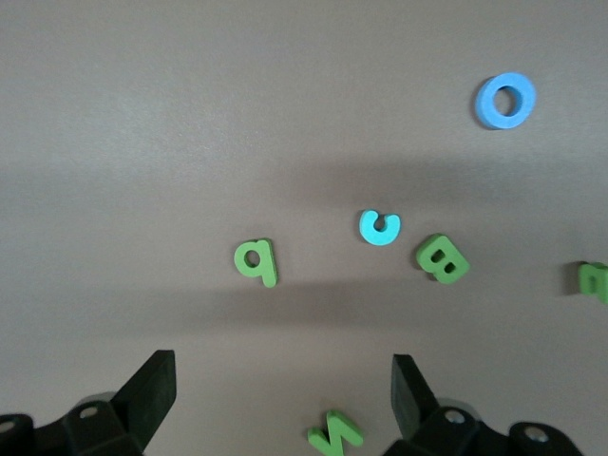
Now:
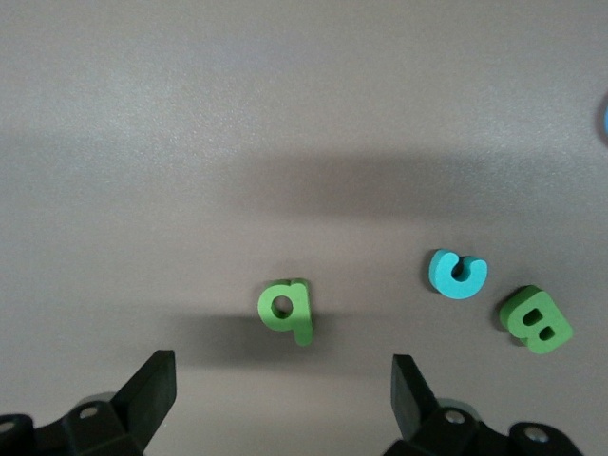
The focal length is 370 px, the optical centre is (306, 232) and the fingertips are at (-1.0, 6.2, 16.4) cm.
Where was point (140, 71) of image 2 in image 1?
[138, 94]
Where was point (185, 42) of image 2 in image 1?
[169, 71]
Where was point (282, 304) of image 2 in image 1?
[252, 256]
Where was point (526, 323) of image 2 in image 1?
[434, 261]
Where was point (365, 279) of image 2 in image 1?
[312, 235]
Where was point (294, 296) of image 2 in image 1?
[260, 250]
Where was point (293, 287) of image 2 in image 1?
[259, 243]
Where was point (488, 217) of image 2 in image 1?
[399, 183]
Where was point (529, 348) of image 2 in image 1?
[438, 279]
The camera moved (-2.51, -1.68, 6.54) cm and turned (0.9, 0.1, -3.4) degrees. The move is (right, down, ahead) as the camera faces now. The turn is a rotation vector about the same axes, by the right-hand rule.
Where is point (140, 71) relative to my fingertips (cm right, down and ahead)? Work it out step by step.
Match in image 1: (138, 94)
Lens distortion: small
With the camera's turn undone = (138, 94) rotated by (-0.9, -0.1, 3.4) degrees = (146, 91)
Disparity in y = 91 − 71 = 20 px
Pixels from centre = 91 − 232 = -141 px
Depth = (focal length × move down − pixels from centre × move ahead) / disparity = (370 × (-1.68) − (-141) × 6.54) / 20 = (-621.6 − (-922.14)) / 20 = 300.54 / 20 = 15.0 cm
Right of the camera ≈ -6.9 cm
Down from the camera ≈ -6.6 cm
From the fingertips = (right, down, depth) − fingertips = (-6.9, -6.6, 15.0) − (-1.0, 6.2, 16.4) = (-5.9, -12.8, -1.4) cm
Would the fingertips close on that exact spot? no
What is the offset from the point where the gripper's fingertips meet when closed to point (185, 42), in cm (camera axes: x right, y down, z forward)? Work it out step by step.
Match in image 1: (169, 71)
Lens distortion: small
With the camera's turn undone = (169, 71) rotated by (-0.9, -0.1, 3.4) degrees = (179, 70)
Disparity in y = 70 − 42 = 28 px
Pixels from centre = 70 − 232 = -162 px
Depth = (focal length × move down − pixels from centre × move ahead) / disparity = (370 × (-1.68) − (-162) × 6.54) / 28 = (-621.6 − (-1059.48)) / 28 = 437.88 / 28 = 15.6 cm
Right of the camera = (x − centre x) × depth / focal length = (185 − 306) × 15.6 / 370 = -5.1 cm
Down from the camera = (y − centre y) × depth / focal length = (42 − 232) × 15.6 / 370 = -8.0 cm
From the fingertips = (right, down, depth) − fingertips = (-5.1, -8.0, 15.6) − (-1.0, 6.2, 16.4) = (-4.1, -14.2, -0.8) cm
Would the fingertips close on that exact spot? no
